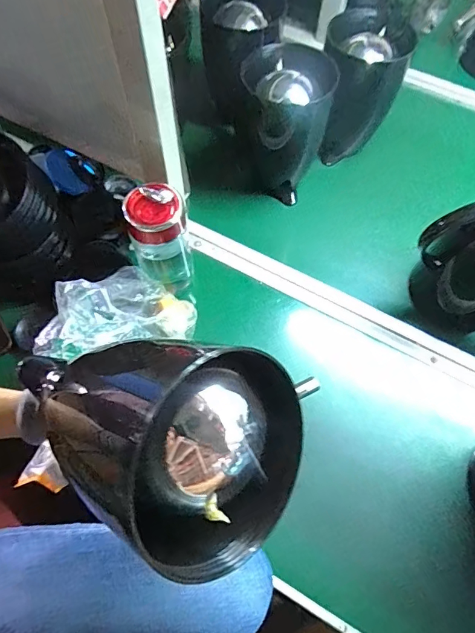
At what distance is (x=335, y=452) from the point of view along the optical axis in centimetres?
52.5

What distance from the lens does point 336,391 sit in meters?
0.565

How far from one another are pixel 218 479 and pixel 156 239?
300mm

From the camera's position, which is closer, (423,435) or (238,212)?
(423,435)

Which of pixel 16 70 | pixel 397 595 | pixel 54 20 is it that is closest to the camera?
pixel 397 595

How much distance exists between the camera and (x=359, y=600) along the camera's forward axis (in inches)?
18.69

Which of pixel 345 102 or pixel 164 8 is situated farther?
pixel 345 102

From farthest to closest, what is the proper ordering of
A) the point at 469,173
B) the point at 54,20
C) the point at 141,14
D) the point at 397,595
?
the point at 469,173 > the point at 54,20 > the point at 397,595 > the point at 141,14

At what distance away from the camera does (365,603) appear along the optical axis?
474mm

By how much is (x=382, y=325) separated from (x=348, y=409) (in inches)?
5.57

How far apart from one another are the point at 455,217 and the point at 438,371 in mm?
214

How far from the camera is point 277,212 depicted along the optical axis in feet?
2.340

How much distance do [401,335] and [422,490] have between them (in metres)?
0.206

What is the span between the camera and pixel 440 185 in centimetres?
71.5

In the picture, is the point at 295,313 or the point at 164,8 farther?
the point at 295,313

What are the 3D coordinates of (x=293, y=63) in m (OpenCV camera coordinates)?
(0.081, -0.369, 0.621)

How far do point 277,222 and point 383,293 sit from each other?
20.6 centimetres

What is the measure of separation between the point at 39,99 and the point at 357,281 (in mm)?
591

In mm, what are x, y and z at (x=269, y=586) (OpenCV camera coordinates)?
(29, 251, 396)

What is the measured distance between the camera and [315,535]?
49.5cm

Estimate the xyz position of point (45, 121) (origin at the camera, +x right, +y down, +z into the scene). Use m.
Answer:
(-0.329, -0.336, 0.733)

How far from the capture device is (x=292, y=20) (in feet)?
2.909

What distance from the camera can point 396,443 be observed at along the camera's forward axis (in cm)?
53.7
